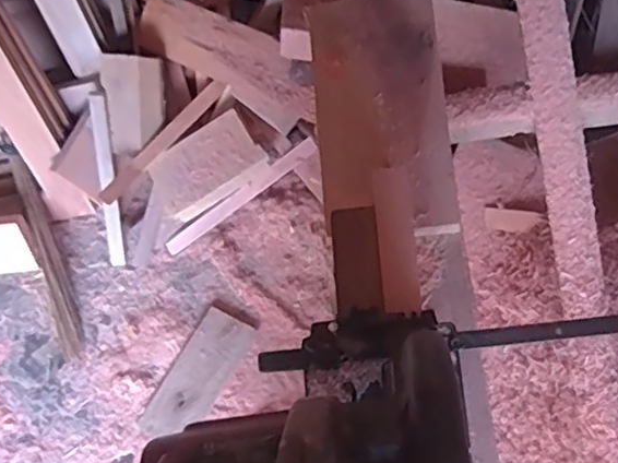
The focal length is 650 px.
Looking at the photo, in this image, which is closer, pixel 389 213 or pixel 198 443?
pixel 198 443

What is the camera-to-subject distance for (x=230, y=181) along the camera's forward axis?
4.224 feet

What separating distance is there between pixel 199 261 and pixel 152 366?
23.3 centimetres

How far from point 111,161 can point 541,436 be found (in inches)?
37.60

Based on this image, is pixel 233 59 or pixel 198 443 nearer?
pixel 198 443

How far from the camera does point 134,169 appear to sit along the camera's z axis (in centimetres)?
129.5

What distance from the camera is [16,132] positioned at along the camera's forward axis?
1.358m

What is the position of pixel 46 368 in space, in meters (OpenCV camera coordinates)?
(-0.518, 0.280, 1.351)

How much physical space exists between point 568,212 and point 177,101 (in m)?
0.875

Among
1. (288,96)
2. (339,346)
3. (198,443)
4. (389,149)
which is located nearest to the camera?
(198,443)

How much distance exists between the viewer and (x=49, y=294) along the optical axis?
1.393m

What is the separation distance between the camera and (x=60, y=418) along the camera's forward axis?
1.314m

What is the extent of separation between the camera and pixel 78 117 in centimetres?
136.2

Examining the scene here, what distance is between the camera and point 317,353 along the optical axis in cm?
52.5

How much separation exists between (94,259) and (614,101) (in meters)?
1.042

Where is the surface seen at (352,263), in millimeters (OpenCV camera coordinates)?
(40, 30, 584)

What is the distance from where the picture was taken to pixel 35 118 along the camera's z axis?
53.32 inches

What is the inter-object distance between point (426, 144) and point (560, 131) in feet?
0.722

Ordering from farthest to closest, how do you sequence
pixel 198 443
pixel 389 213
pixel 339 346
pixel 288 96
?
pixel 288 96
pixel 389 213
pixel 339 346
pixel 198 443

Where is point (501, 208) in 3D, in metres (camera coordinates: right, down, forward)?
(0.347, -0.040, 1.146)

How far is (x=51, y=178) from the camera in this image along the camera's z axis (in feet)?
4.517

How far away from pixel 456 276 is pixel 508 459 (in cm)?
58.5

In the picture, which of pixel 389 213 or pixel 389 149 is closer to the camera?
pixel 389 213
